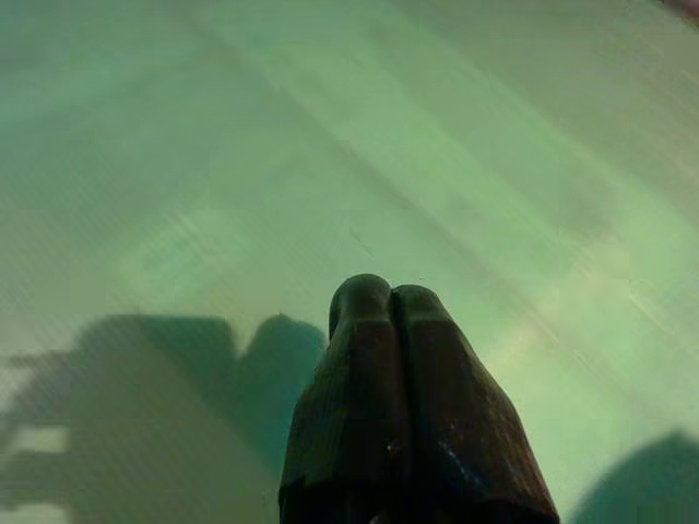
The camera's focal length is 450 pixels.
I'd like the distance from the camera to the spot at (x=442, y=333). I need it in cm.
7.2

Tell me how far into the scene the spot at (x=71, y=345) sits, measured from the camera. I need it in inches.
5.6

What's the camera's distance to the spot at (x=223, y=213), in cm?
17.7

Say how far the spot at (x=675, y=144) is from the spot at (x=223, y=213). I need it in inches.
11.8

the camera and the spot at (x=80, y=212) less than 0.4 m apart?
yep

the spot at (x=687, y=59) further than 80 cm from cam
nope

